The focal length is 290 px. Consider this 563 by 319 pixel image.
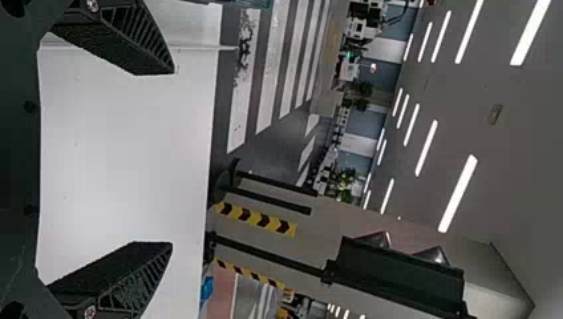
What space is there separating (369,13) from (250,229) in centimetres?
827.0

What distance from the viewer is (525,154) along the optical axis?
2740 millimetres

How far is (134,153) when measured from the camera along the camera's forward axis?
449 millimetres

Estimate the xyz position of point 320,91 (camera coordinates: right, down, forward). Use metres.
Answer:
(0.925, -1.591, 6.830)

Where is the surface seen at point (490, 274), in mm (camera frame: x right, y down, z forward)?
(1781, 992, 2430)

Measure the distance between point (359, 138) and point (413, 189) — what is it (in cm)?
988.0

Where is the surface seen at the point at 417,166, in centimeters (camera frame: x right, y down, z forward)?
(304.5, 19.4, 643.0)

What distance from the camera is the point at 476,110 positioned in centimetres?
413.3

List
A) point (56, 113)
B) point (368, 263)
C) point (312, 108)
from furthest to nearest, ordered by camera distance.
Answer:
point (312, 108), point (368, 263), point (56, 113)

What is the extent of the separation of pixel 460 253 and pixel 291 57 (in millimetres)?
3039

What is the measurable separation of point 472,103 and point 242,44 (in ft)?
12.341

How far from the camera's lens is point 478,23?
16.310 feet

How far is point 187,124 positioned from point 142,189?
0.155 metres

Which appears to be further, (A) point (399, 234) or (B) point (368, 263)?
(A) point (399, 234)

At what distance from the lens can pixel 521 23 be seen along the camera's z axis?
351.0 cm

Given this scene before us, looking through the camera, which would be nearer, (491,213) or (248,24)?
(248,24)

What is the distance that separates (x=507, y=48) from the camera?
12.036 feet

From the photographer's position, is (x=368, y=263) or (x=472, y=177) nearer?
(x=368, y=263)

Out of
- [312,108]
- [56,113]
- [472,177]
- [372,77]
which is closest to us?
[56,113]

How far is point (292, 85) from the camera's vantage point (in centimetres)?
451.0

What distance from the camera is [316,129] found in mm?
8858

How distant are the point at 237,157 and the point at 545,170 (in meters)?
2.780

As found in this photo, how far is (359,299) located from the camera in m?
2.619
